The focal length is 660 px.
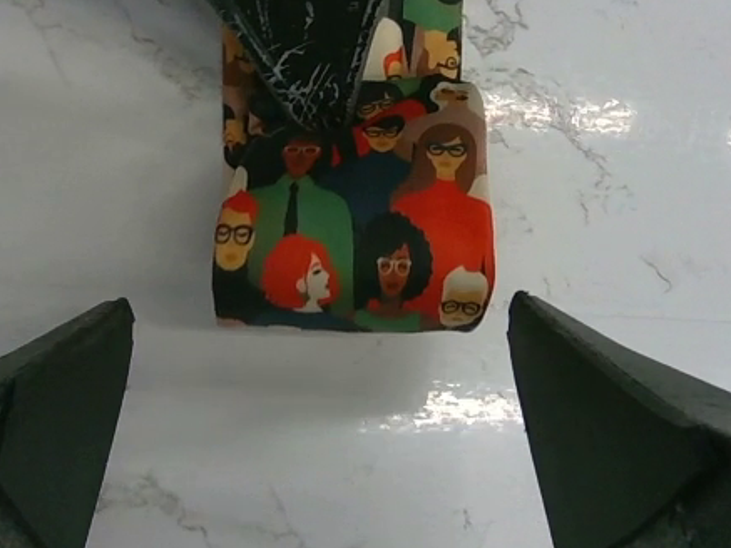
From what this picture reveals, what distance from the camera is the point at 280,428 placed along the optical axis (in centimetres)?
18.9

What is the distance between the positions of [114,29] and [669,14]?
16.3 centimetres

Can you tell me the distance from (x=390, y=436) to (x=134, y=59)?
129 millimetres

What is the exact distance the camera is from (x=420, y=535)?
0.655 feet

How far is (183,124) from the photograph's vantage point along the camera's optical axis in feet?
0.581

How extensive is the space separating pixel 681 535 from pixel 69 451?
0.093 metres

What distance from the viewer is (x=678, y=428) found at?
8.3 centimetres

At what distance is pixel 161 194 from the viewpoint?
7.00 inches

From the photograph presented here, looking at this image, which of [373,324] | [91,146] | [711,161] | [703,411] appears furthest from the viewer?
[711,161]

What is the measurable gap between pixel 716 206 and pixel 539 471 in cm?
11.9

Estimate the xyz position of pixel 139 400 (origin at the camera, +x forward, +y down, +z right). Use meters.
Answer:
(0.182, 0.035, -0.063)

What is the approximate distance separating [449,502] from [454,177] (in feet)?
0.351

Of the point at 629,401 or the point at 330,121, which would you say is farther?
the point at 330,121

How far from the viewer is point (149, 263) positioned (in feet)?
0.587

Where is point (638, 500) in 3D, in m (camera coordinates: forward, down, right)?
(0.094, 0.031, 0.037)

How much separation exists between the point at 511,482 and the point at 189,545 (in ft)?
0.314

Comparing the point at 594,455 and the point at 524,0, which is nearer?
the point at 594,455

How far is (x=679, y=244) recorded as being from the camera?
20.6 cm

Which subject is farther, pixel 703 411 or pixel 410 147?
pixel 410 147

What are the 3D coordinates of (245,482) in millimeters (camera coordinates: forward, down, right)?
(189, 59, -34)

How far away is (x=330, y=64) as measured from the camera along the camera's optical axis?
0.150m

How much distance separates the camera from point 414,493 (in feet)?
0.650

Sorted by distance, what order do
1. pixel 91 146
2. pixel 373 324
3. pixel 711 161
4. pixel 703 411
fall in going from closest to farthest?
pixel 703 411, pixel 373 324, pixel 91 146, pixel 711 161
